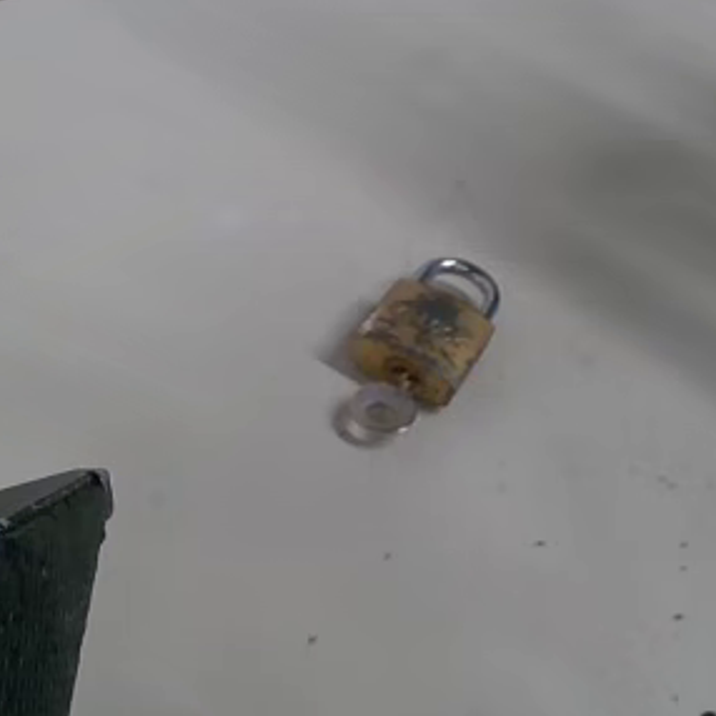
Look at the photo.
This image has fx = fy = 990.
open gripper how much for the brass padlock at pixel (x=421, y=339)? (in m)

0.023

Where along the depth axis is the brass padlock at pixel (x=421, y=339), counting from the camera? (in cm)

19.9

